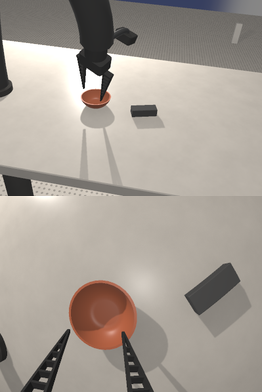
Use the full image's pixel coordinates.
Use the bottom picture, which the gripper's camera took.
1. Report the point-to-point distance between the bowl located at 102,315 and the spot at 68,202.
7.1 inches
2. Give me the depth of the bowl located at 102,315.
7.8 inches
3. the spot at 16,320 or the spot at 178,250 nearer to camera
the spot at 178,250
4. Say how far the spot at 115,362 is from the block located at 213,288.
6.5 inches
5. Estimate the distance from the camera to the block located at 213,288.
6.3 inches
6. Is the spot at 178,308 more distant from the camera than 4.2 inches? Reply YES or NO.
YES
7. Using depth, how far is the spot at 16,320 from the spot at 172,294?
10.8 inches
